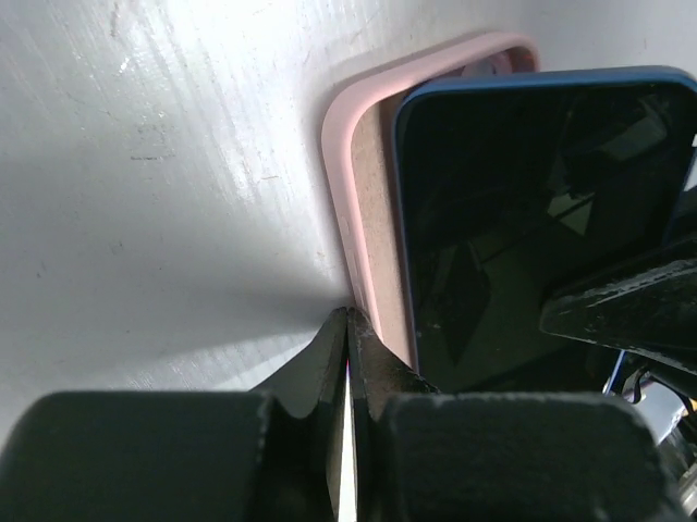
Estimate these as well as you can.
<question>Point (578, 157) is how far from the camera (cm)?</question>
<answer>10.2 centimeters.</answer>
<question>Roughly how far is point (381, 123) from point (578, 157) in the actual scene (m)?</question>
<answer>Close to 0.048 meters.</answer>
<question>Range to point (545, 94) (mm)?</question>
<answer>Approximately 94 millimeters.</answer>
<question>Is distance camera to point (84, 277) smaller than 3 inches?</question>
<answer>no</answer>
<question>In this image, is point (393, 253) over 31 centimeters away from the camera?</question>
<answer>no</answer>
